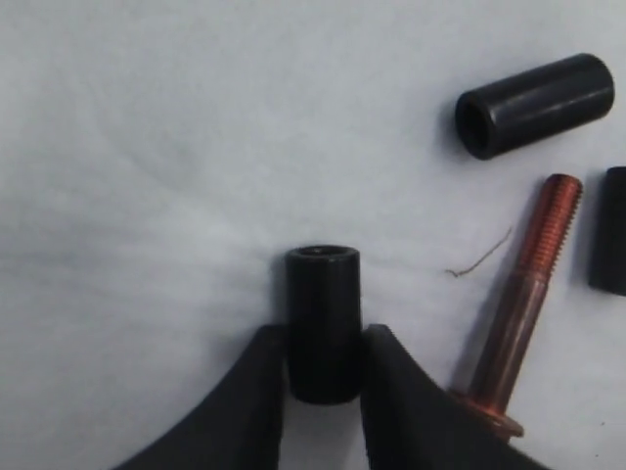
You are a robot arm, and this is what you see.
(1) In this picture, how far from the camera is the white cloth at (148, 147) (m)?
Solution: 0.119
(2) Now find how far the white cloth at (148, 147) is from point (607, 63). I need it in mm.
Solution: 132
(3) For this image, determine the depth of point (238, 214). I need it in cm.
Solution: 12.5
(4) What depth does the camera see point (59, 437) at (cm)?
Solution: 12.3
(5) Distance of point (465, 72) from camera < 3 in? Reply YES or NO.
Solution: NO
